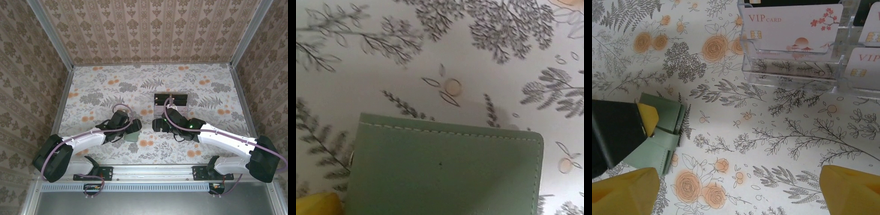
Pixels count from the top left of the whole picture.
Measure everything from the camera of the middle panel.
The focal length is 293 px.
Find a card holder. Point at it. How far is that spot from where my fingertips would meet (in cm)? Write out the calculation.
Where the fingertips would meet: at (486, 203), depth: about 9.4 cm
Card holder: at (441, 195), depth: about 9.9 cm
Ahead = object depth - fingertip depth = 9.9 - 9.4 = 0.5 cm
Right of the fingertips: about -1.5 cm
Down from the fingertips: about -0.1 cm
Total distance = sqrt(ahead^2 + right^2 + down^2) = sqrt(0.5^2 + (-1.5)^2 + (-0.1)^2) = 1.6 cm
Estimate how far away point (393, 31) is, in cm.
11.2
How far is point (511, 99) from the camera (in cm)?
13.7
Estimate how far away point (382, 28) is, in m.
0.11
